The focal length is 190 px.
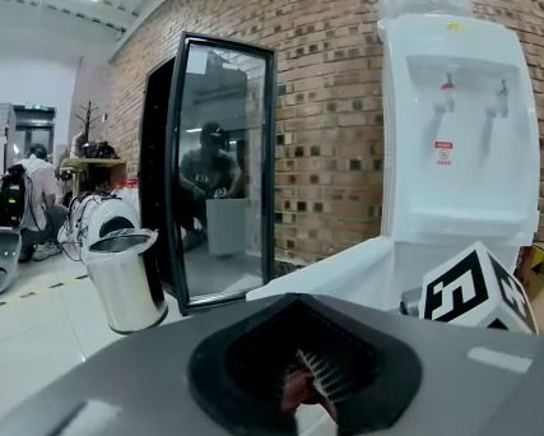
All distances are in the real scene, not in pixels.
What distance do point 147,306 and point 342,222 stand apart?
0.804 metres

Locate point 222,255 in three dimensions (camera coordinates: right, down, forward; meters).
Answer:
(-0.187, 0.143, 0.721)

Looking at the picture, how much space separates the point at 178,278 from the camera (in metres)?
0.635

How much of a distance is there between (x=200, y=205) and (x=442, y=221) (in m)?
0.668

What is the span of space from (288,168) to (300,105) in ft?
0.950

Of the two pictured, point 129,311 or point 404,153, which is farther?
point 129,311

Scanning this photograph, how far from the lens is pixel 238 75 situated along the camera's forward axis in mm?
611

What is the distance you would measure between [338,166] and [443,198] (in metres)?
0.485

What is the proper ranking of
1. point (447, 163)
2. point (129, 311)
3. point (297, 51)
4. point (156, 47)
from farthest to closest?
point (156, 47) > point (297, 51) > point (129, 311) > point (447, 163)

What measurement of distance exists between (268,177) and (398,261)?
1.681ft

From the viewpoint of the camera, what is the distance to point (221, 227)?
2.294ft

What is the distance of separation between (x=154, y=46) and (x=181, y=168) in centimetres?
180.2

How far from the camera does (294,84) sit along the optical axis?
73.5 centimetres

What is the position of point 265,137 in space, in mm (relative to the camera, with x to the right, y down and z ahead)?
(-28, -300, 675)

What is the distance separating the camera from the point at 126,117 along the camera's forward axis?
5.413ft

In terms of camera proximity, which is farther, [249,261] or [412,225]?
[249,261]

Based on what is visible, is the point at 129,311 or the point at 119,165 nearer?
the point at 129,311

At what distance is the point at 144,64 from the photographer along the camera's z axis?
139.4 centimetres

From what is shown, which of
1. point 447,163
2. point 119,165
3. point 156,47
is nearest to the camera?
point 447,163

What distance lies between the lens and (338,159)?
71.3 cm

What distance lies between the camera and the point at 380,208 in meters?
0.667

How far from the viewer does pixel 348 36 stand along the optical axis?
56.6cm

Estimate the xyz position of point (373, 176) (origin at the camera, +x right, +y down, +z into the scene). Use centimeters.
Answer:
(38.6, -15.4, 65.5)
